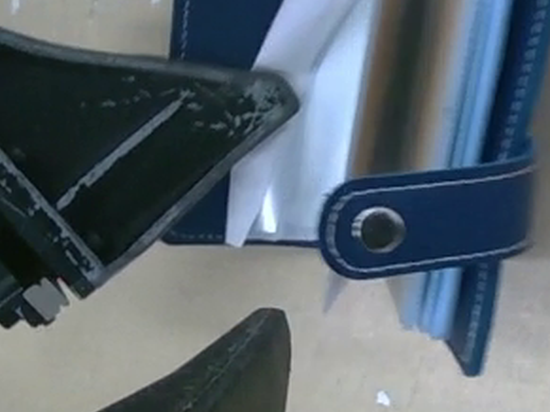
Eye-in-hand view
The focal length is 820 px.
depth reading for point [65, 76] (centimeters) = 23
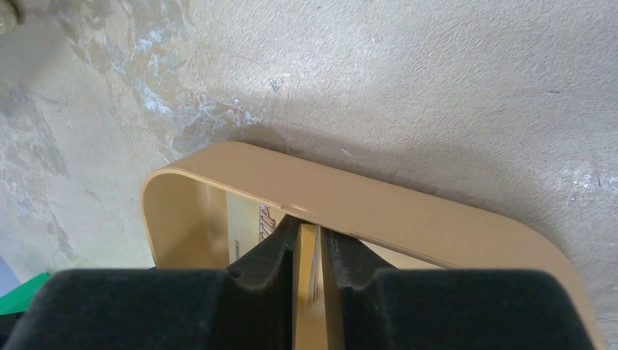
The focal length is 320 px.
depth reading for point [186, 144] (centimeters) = 18
